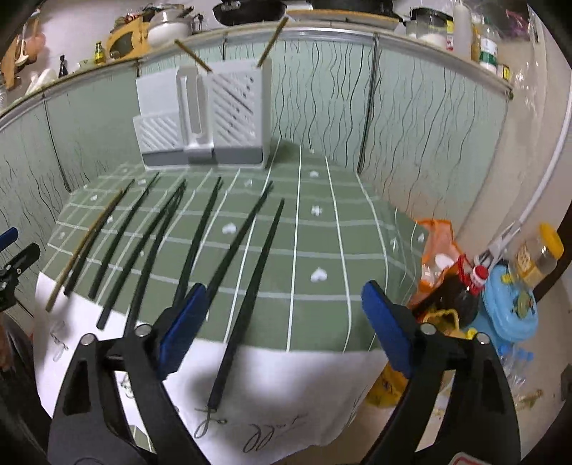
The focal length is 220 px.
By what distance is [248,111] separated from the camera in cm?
28.0

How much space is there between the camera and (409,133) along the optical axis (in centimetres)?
49.2

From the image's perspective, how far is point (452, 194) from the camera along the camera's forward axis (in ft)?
1.77

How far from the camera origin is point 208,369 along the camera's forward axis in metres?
0.13

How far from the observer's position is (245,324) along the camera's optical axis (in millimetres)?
159

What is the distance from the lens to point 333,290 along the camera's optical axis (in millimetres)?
185

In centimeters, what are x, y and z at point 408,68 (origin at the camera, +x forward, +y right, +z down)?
(37.9, 31.8, -40.9)

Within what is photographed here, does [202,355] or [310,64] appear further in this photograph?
[310,64]

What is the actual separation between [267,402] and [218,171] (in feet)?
1.06

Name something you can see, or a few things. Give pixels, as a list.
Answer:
- blue container [508,308]

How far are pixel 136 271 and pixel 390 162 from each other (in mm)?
640

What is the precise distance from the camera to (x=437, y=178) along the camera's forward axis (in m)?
0.53

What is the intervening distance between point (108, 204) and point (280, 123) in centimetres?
52.3

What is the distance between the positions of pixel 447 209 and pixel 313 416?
0.72 m

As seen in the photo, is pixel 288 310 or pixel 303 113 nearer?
pixel 288 310

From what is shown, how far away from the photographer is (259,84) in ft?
0.83

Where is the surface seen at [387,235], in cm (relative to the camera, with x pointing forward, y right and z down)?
(23.7, 12.1, 0.8)

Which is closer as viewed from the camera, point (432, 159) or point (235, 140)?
point (235, 140)
